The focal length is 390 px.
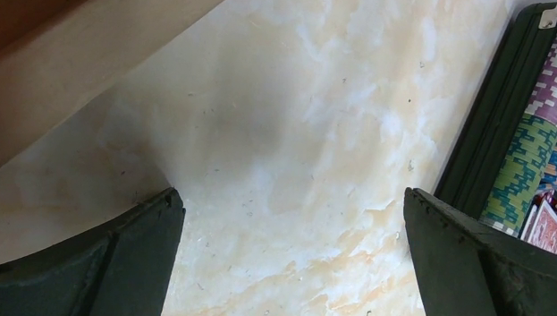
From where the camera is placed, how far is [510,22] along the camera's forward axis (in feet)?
0.898

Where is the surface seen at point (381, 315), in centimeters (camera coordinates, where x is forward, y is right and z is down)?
(26.1, 7.0, 10.6)

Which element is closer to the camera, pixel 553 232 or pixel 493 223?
pixel 493 223

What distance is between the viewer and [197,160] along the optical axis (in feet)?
0.516

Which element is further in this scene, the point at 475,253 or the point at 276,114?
the point at 276,114

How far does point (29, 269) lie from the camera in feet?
0.246

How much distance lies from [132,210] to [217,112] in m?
0.055

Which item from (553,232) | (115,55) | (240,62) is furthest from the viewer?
(553,232)

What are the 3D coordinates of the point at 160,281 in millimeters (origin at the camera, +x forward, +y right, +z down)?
(128, -38, 40)

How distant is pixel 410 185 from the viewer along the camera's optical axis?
9.69 inches

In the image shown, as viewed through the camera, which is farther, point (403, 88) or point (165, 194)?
point (403, 88)

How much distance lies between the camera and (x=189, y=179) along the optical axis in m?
0.157

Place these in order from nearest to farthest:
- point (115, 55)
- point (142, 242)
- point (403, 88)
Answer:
1. point (115, 55)
2. point (142, 242)
3. point (403, 88)

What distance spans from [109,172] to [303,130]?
0.088 metres

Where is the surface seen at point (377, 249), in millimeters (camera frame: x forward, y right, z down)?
(242, 62, 57)

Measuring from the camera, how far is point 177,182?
15.4 centimetres

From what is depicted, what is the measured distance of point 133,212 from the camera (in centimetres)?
11.7

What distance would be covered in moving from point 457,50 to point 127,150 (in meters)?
0.209

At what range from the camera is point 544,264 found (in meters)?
0.076

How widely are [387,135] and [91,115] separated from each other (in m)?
0.156

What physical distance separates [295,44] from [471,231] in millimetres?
109

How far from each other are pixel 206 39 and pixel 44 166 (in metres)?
0.071

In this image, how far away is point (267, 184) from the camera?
0.180 metres
